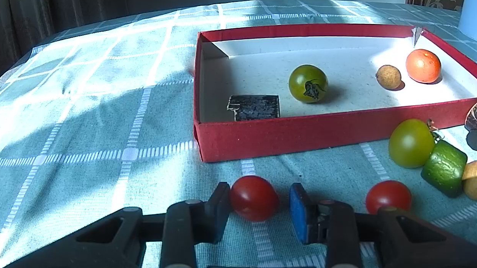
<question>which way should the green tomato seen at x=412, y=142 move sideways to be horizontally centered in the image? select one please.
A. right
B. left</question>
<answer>B</answer>
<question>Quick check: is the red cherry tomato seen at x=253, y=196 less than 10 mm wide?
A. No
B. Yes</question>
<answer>A</answer>
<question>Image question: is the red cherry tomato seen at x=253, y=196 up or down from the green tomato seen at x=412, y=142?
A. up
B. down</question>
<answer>B</answer>
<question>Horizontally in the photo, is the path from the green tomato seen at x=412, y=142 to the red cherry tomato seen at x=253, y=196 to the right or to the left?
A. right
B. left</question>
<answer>B</answer>
